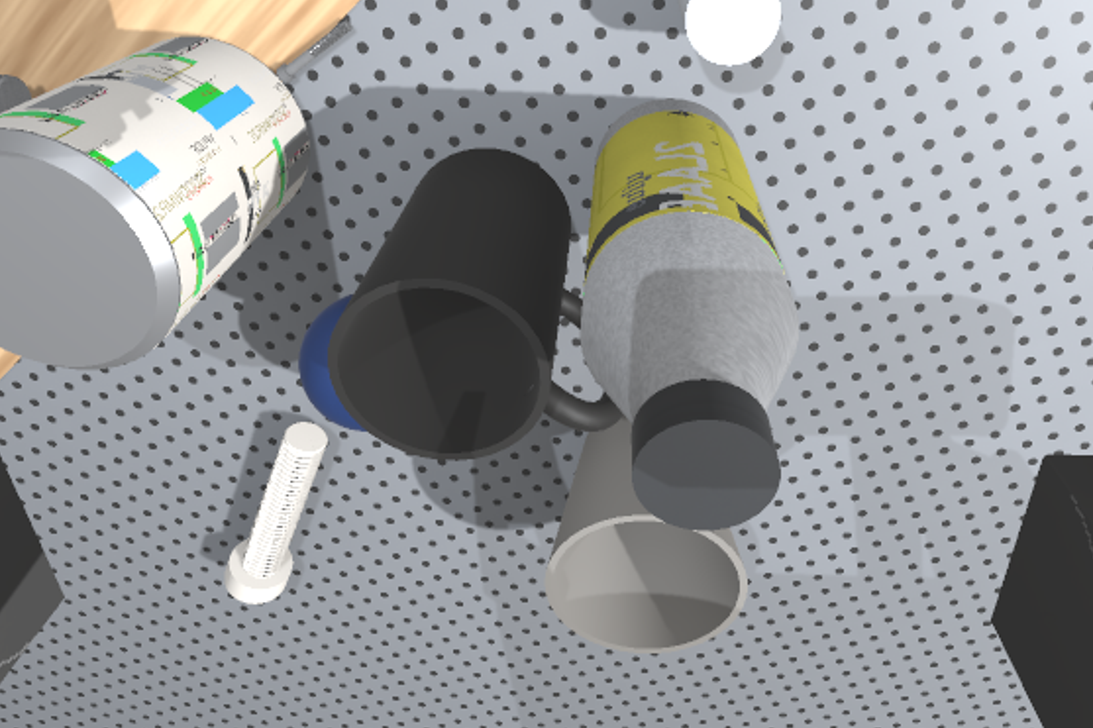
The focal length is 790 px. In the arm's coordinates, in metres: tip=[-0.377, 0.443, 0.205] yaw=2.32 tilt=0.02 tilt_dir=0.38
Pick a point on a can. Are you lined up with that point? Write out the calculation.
Can: pixel (118, 201)
Going straight down, the gripper lands at: (591, 39)
Offset right in the image ≈ -0.117 m
Offset up in the image ≈ -0.016 m
Image right, in the arm's axes = (cos(yaw), sin(yaw)) = (cos(2.32), sin(2.32)) = (-0.681, 0.732)
Image up, in the arm's axes = (-sin(yaw), cos(yaw)) = (-0.732, -0.681)
Move = offset right × image right + offset up × image up = -0.117 × (-0.681, 0.732) + (-0.016) × (-0.732, -0.681) = (0.091, -0.075) m
New position = tip + move = (-0.377, 0.443) + (0.091, -0.075) = (-0.286, 0.368) m
Length of the move = √(0.091² + (-0.075)²) = 0.118 m
Lined up (within 0.02 m)? 0.118 ≥ 0.02, so no
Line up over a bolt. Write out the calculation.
Bolt: pixel (312, 52)
Going straight down, the gripper lands at: (591, 39)
Offset right in the image ≈ -0.101 m
Offset up in the image ≈ -0.003 m
Image right, in the arm's axes = (cos(yaw), sin(yaw)) = (cos(2.32), sin(2.32)) = (-0.681, 0.732)
Image up, in the arm's axes = (-sin(yaw), cos(yaw)) = (-0.732, -0.681)
Move = offset right × image right + offset up × image up = -0.101 × (-0.681, 0.732) + (-0.003) × (-0.732, -0.681) = (0.071, -0.072) m
New position = tip + move = (-0.377, 0.443) + (0.071, -0.072) = (-0.306, 0.371) m
Length of the move = √(0.071² + (-0.072)²) = 0.101 m
Already lined up (within 0.02 m)? 0.101 ≥ 0.02, so no
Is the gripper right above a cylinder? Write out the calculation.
Cylinder: pixel (728, 8)
Going straight down, the gripper lands at: (591, 39)
Offset right in the image ≈ 0.043 m
Offset up in the image ≈ 0.017 m
Image right, in the arm's axes = (cos(yaw), sin(yaw)) = (cos(2.32), sin(2.32)) = (-0.681, 0.732)
Image up, in the arm's axes = (-sin(yaw), cos(yaw)) = (-0.732, -0.681)
Move = offset right × image right + offset up × image up = 0.043 × (-0.681, 0.732) + 0.017 × (-0.732, -0.681) = (-0.042, 0.020) m
New position = tip + move = (-0.377, 0.443) + (-0.042, 0.020) = (-0.419, 0.463) m
Length of the move = √((-0.042)² + 0.020²) = 0.047 m
Lined up (within 0.02 m)? 0.047 ≥ 0.02, so no
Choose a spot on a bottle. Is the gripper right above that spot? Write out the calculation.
Bottle: pixel (687, 312)
Going straight down, the gripper lands at: (591, 39)
Offset right in the image ≈ 0.027 m
Offset up in the image ≈ -0.031 m
Image right, in the arm's axes = (cos(yaw), sin(yaw)) = (cos(2.32), sin(2.32)) = (-0.681, 0.732)
Image up, in the arm's axes = (-sin(yaw), cos(yaw)) = (-0.732, -0.681)
Move = offset right × image right + offset up × image up = 0.027 × (-0.681, 0.732) + (-0.031) × (-0.732, -0.681) = (0.004, 0.041) m
New position = tip + move = (-0.377, 0.443) + (0.004, 0.041) = (-0.373, 0.484) m
Length of the move = √(0.004² + 0.041²) = 0.041 m
Lined up (within 0.02 m)? 0.041 ≥ 0.02, so no
